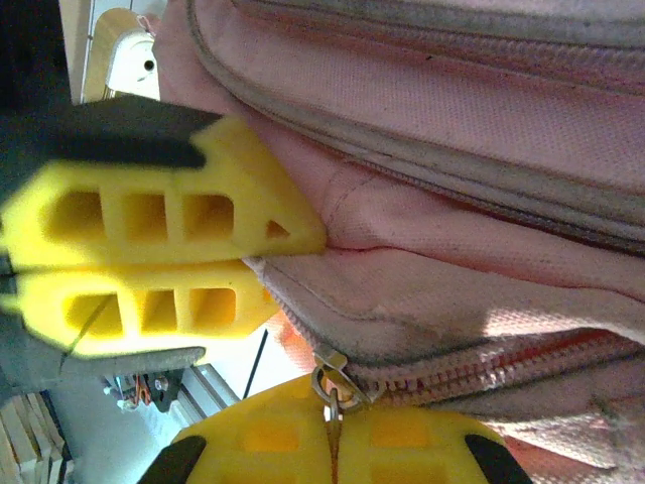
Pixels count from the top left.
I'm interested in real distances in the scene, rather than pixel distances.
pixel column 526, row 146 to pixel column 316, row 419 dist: 6.2 centimetres
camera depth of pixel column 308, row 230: 8.8 centimetres
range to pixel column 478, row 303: 7.2 centimetres
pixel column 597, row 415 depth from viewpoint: 7.3 centimetres
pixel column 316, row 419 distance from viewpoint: 6.8 centimetres
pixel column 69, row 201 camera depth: 7.3 centimetres
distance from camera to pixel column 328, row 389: 7.9 centimetres
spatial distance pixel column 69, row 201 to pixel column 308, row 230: 4.7 centimetres
